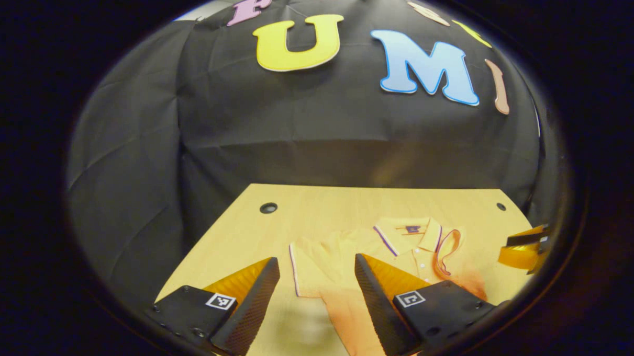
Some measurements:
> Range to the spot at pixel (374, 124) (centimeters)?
52.1 centimeters.
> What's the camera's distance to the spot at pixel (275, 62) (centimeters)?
47.8 centimeters.
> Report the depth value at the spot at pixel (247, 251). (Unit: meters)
0.360 meters.
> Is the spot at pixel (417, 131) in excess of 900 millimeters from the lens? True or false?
False.
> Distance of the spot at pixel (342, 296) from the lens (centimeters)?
24.1 centimeters.
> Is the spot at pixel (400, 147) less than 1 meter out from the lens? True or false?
True.
